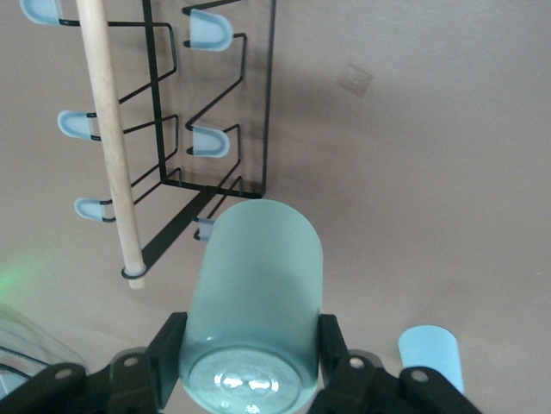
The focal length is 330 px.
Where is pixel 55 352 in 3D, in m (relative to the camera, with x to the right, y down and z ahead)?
(-0.462, 0.299, 0.686)

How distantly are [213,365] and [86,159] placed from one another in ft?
1.332

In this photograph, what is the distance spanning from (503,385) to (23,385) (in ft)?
1.887

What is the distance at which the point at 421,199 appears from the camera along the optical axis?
36.6 cm

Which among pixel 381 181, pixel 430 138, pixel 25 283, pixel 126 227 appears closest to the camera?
pixel 126 227

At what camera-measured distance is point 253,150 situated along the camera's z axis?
1.251 feet

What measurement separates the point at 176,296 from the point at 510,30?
1.708 ft

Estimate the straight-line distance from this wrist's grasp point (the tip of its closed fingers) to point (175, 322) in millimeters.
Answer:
41

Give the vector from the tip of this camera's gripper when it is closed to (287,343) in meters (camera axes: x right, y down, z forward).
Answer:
(0.015, -0.010, -0.042)

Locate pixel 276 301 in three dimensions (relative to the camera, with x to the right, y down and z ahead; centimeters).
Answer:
(0.0, 3.7, 13.4)

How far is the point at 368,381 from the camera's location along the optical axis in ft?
0.341

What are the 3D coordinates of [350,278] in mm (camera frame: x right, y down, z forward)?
(96, 91, 436)

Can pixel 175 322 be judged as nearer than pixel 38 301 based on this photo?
Yes

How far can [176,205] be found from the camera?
17.33 inches

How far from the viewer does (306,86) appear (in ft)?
1.105

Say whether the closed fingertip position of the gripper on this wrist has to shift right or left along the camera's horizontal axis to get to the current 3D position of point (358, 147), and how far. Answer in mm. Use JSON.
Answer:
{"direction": "right", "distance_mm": 97}

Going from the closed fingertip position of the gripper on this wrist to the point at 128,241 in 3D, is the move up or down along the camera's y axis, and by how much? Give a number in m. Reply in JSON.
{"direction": "up", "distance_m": 0.036}

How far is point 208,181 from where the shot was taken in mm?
413

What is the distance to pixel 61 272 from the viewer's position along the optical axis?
55.8 cm

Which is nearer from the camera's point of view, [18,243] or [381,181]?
[381,181]

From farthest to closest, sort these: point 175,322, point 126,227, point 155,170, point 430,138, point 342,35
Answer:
point 155,170
point 430,138
point 342,35
point 126,227
point 175,322

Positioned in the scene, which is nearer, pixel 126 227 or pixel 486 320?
pixel 126 227

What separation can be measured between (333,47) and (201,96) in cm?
14.8

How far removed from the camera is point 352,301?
454mm

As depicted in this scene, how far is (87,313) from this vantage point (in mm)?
596

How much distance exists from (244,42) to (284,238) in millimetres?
244

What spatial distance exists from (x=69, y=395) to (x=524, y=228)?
420mm
